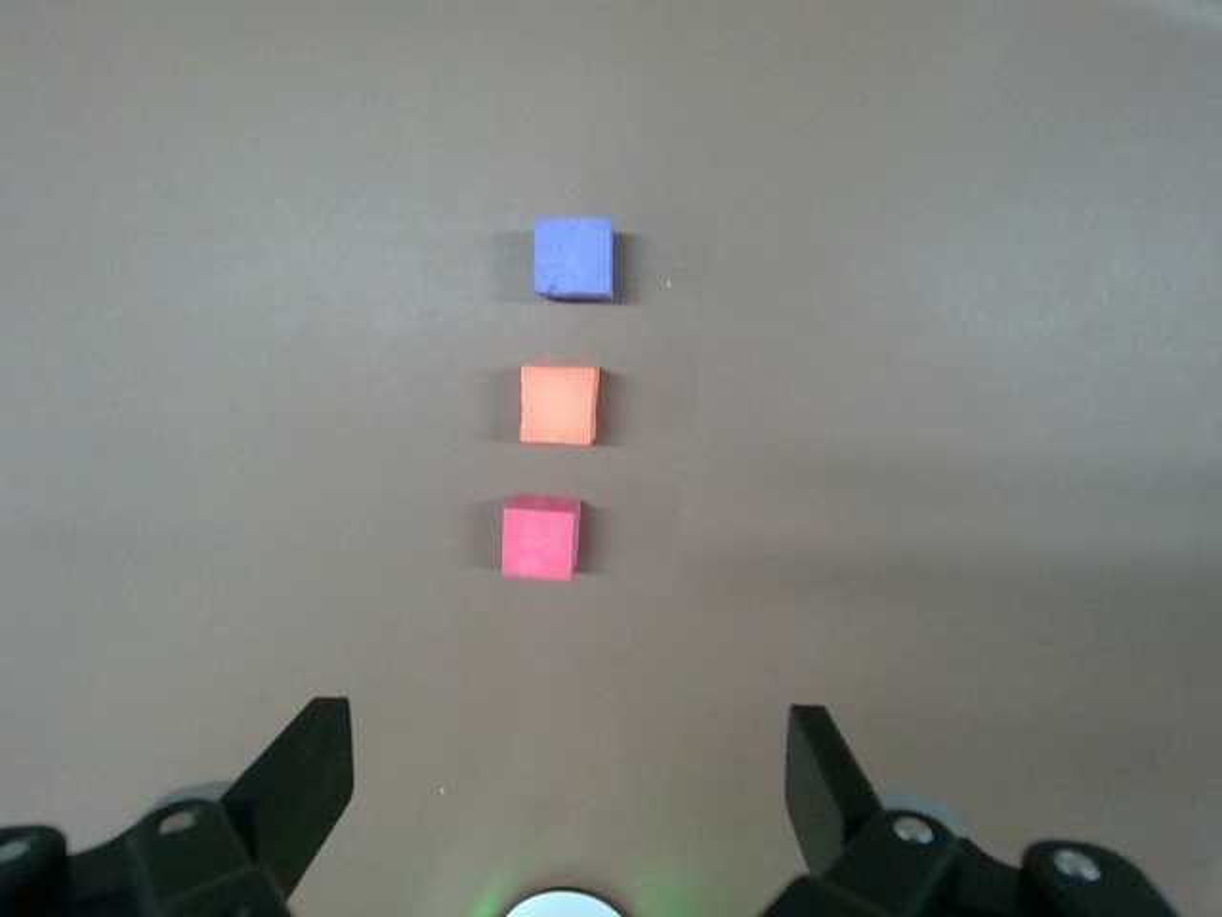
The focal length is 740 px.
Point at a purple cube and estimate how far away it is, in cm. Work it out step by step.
Pixel: (575, 247)
Endpoints: (573, 216), (573, 298)
Apparent size = 298 - 216 = 82 px
Physical size ≈ 6.4 cm
Depth = focal length · physical size / apparent size = 740 · 6.4 / 82 = 57.8 cm
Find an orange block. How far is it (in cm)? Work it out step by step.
Pixel: (558, 392)
Endpoints: (558, 442), (560, 365)
Apparent size = √((560 - 558)² + (442 - 365)²) = 77 px
Physical size ≈ 6.2 cm
Depth = focal length · physical size / apparent size = 740 · 6.2 / 77 = 59.6 cm
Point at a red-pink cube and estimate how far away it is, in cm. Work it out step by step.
Pixel: (541, 526)
Endpoints: (503, 537), (577, 537)
Apparent size = 577 - 503 = 74 px
Physical size ≈ 6.3 cm
Depth = focal length · physical size / apparent size = 740 · 6.3 / 74 = 63.0 cm
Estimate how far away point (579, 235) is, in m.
0.59
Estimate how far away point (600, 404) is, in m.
0.66
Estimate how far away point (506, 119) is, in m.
0.63
